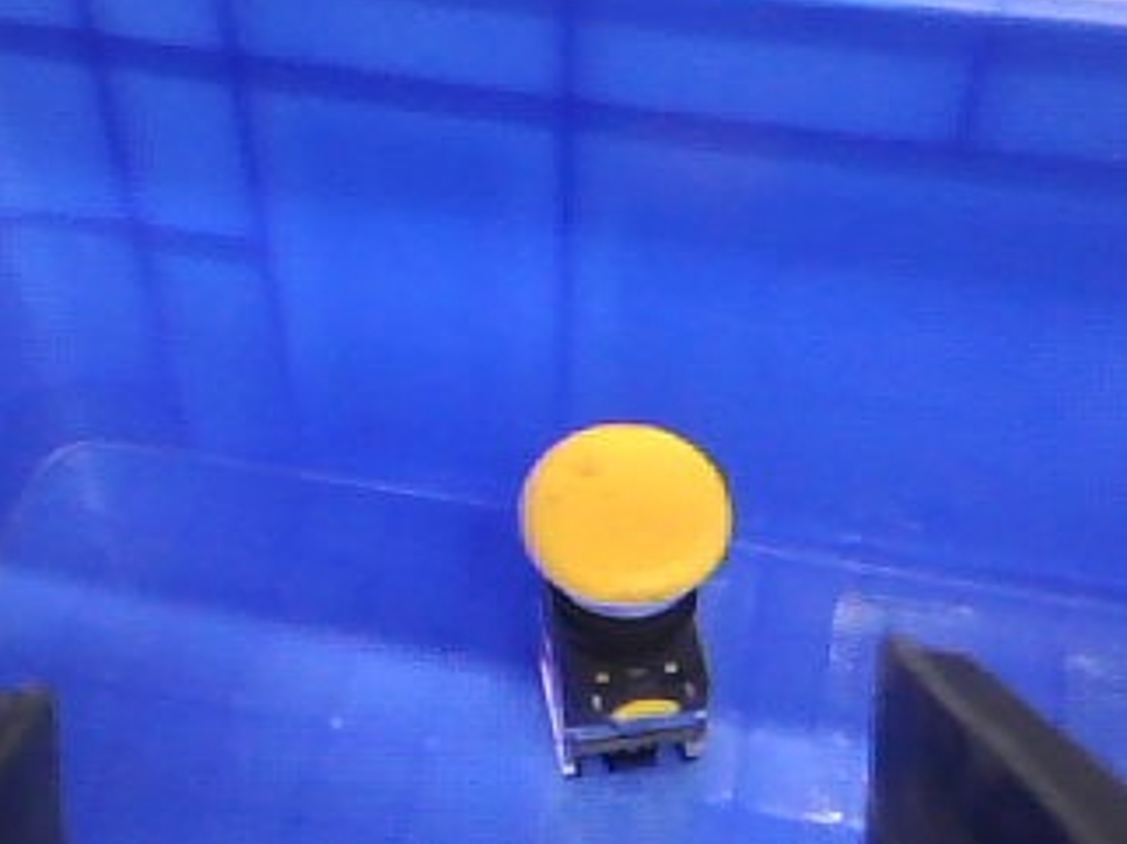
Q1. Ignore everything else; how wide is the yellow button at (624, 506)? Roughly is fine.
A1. The yellow button at (624, 506) is approximately 4 cm in width.

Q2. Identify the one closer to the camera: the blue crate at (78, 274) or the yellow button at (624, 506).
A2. Of the blue crate at (78, 274) and the yellow button at (624, 506), the shallower in depth is the yellow button.

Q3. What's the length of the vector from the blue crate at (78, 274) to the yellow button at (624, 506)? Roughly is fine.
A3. Measured point to point, the blue crate at (78, 274) and the yellow button at (624, 506) are 13 cm apart.

